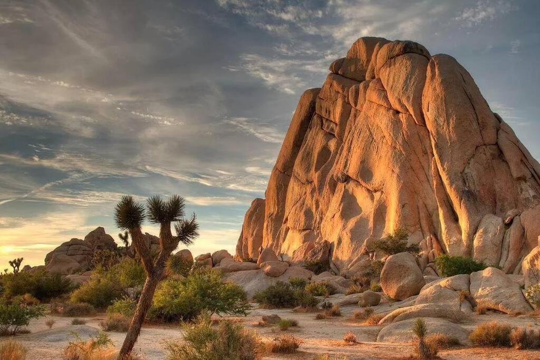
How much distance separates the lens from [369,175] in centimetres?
4334

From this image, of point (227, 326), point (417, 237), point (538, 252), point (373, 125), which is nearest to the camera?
point (227, 326)

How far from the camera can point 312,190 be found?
180ft

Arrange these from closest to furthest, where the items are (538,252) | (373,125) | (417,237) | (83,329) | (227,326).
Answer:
1. (227,326)
2. (83,329)
3. (538,252)
4. (417,237)
5. (373,125)

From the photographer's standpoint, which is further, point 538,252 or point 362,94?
point 362,94

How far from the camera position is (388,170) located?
3994cm

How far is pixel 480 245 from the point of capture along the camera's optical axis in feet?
96.3

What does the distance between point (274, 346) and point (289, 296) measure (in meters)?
14.9

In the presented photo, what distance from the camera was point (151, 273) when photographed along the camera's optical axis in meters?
10.4

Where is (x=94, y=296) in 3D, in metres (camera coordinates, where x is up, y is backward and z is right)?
(-6.52, -24.88, -9.84)

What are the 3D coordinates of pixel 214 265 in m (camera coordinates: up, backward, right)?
(-10.07, -52.09, -6.46)

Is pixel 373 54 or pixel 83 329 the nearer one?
pixel 83 329

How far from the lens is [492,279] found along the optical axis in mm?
18312

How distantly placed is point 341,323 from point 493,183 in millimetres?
21371

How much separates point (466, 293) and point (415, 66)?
2634 cm

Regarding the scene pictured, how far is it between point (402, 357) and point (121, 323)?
10.3 meters

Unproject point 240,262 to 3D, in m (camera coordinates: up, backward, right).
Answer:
(-7.41, -39.78, -2.62)

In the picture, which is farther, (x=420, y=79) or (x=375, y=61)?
(x=375, y=61)

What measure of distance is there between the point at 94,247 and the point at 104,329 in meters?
52.5

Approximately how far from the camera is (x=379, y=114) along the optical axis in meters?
42.8

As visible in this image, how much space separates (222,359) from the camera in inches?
310

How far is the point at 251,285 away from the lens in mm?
33750

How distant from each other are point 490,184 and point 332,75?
89.2 feet
